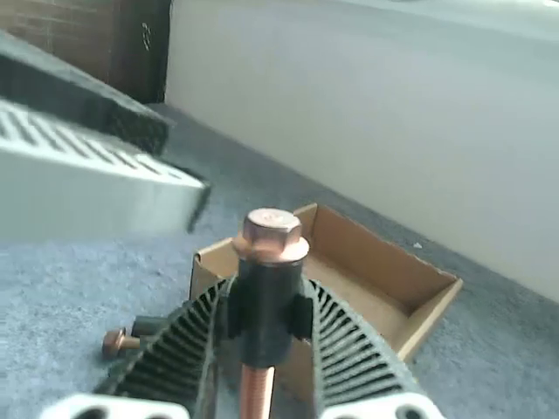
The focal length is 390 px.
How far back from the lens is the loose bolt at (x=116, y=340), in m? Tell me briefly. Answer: Approximately 0.245 metres.
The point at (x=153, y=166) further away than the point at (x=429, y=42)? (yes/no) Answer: No
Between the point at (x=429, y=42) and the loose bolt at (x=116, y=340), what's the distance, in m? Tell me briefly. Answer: roughly 0.410 metres
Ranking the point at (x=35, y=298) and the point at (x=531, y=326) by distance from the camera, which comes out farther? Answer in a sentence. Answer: The more distant is the point at (x=531, y=326).
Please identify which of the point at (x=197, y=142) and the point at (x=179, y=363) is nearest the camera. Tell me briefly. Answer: The point at (x=179, y=363), it seems.
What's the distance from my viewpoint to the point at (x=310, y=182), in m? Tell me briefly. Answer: About 0.566 metres from the camera.
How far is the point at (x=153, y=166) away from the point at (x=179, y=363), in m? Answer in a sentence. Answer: I'd say 0.046 metres.
